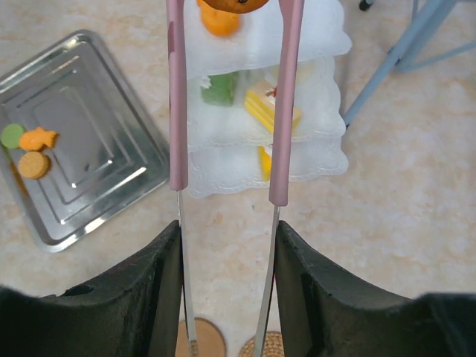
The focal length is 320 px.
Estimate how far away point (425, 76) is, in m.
0.525
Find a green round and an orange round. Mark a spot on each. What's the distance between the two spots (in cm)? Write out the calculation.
Green round: at (13, 132), depth ≈ 56.3 cm
Orange round: at (220, 21), depth ≈ 26.5 cm
Offset in the image plane ≈ 38.8 cm
Depth offset = 56.3 - 26.5 = 29.8 cm
Total distance = √(offset in the image plane² + depth offset²) = √(38.8² + 29.8²) = 48.9 cm
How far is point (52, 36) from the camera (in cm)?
61.1
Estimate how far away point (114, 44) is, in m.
0.593
